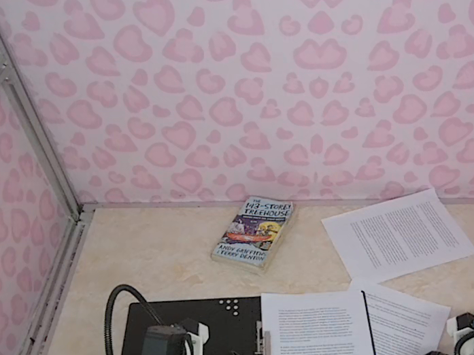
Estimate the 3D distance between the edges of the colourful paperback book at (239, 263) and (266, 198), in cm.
18.6
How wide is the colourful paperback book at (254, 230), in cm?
13.9
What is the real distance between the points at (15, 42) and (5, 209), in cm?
31.6
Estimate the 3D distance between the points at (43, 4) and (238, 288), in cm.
63.9
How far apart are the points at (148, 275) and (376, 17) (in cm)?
69.4
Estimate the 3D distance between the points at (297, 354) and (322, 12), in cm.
63.8
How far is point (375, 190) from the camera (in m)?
1.253
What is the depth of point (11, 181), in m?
1.025
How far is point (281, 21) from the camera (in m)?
0.940
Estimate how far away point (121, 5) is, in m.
0.911
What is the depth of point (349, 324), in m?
1.018
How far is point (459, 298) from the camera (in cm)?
105.9
